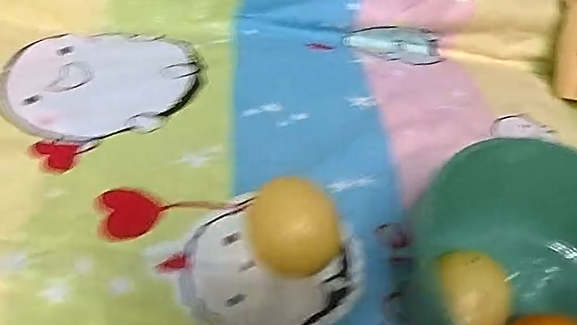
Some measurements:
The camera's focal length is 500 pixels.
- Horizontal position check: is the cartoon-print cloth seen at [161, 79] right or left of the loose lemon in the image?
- Left.
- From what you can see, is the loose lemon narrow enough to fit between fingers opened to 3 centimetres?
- No.
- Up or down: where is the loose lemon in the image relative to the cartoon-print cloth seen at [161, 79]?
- Down.
